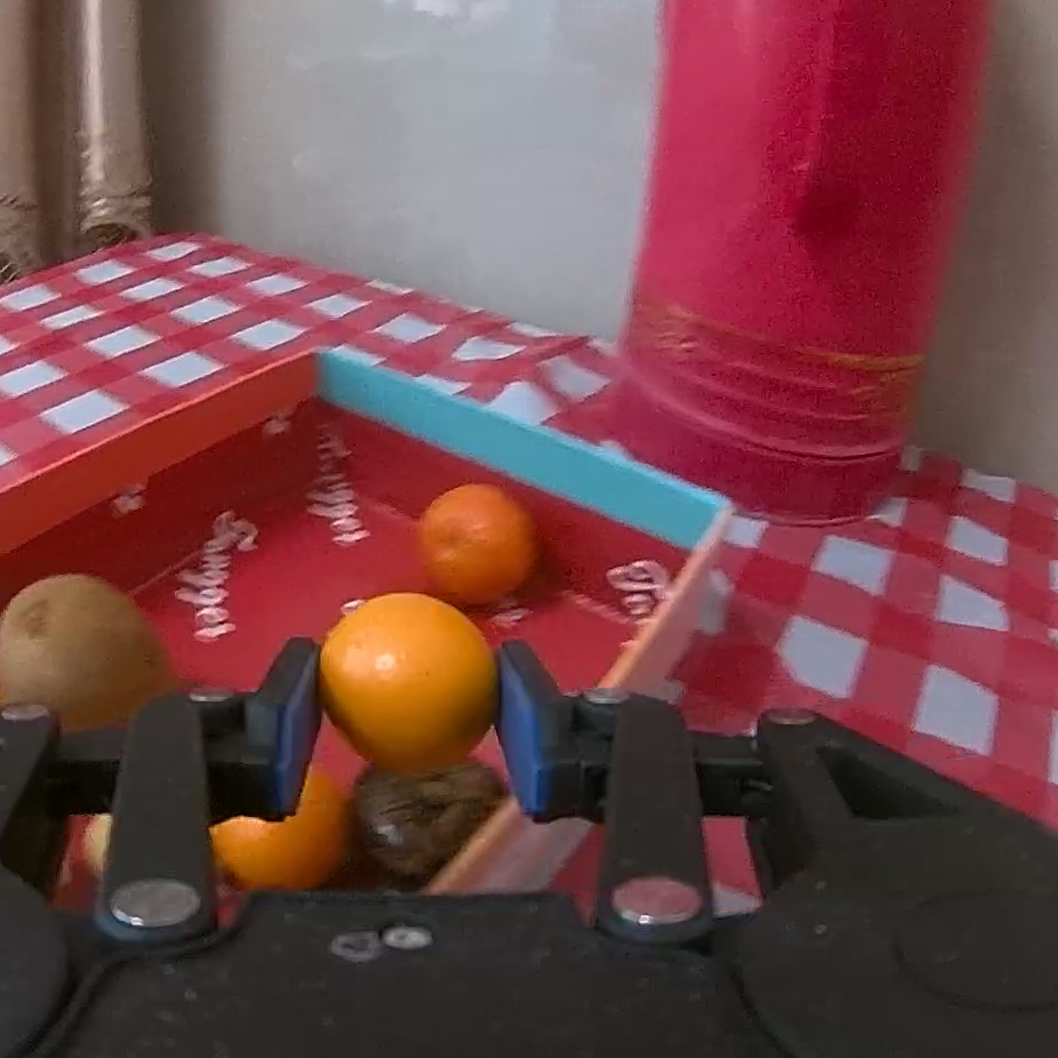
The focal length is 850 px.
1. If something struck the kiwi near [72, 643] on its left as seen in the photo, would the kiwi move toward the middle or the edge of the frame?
the middle
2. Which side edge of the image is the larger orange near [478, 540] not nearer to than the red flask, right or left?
right
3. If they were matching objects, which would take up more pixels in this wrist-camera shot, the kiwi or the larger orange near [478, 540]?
the kiwi
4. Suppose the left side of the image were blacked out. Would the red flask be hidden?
no
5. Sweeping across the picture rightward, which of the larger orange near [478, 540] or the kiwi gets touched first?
the kiwi
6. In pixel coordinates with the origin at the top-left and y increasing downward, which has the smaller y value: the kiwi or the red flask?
the red flask
